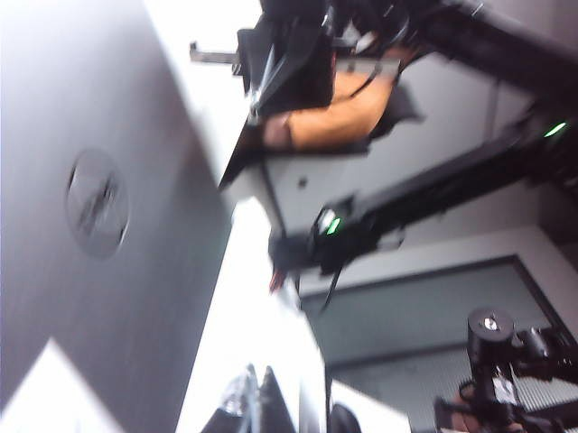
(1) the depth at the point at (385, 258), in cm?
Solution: 303.0
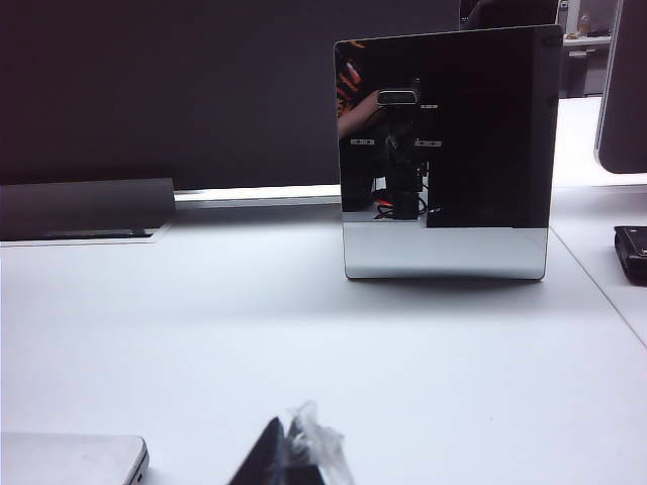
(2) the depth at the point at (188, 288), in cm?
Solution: 49.1
